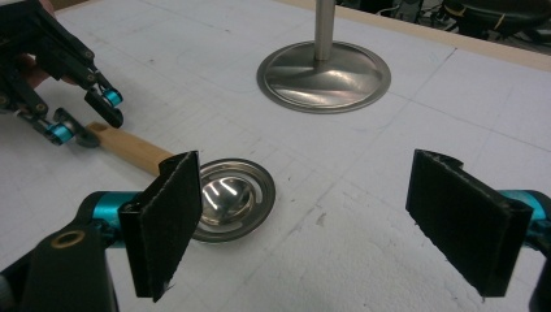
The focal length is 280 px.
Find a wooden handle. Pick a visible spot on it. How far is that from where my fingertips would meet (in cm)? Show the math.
Where the fingertips would meet: pixel (297, 172), depth ≈ 11.2 cm
Wooden handle: pixel (133, 148), depth ≈ 23.2 cm
Forward = object depth - fingertip depth = 23.2 - 11.2 = 12.0 cm
Right of the fingertips ≈ -12.6 cm
Down from the fingertips ≈ -1.2 cm
Straight-line distance = √(forward² + right² + down²) = √(12.0² + (-12.6)² + (-1.2)²) = 17.4 cm
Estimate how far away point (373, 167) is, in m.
0.222
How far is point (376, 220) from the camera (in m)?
0.190
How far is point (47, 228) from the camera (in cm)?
20.4
